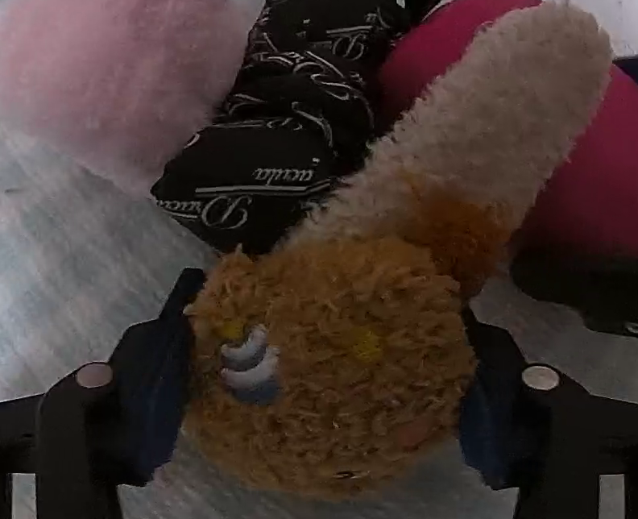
For this image, determine the depth of point (374,239).
10.0 centimeters.
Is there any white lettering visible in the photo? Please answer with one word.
Yes
How far off is the black cloth near (319,84) from whoever took this picture?
11.9 centimeters.
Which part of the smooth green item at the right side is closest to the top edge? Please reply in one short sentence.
The smooth item at the right side is deep pink rather than green.
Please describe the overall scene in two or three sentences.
A fuzzy, orange-brown plush item with a long, pale section extending from it is positioned between the two dark jaws of a gripper. Behind it are a fluffy pale pink item, a crumpled black item with white printing, and a smooth deep pink item. They are on a greyish surface, and the lighting is rather dim.
Where along the depth axis is the plush toy near (332,380), counting from the camera?
9.0 centimeters.
